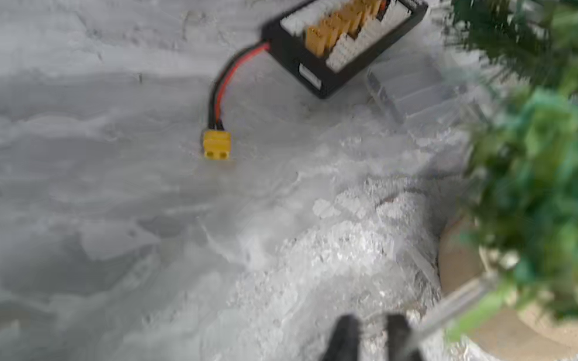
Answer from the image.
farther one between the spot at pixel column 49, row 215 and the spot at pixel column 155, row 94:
The spot at pixel column 155, row 94.
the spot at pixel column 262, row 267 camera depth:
23cm.
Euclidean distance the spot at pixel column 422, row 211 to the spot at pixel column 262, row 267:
11cm.
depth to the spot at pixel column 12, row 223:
23cm.
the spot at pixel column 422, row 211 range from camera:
25cm.
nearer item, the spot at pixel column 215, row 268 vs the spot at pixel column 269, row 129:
The spot at pixel column 215, row 268.
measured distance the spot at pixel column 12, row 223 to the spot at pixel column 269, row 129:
13cm.
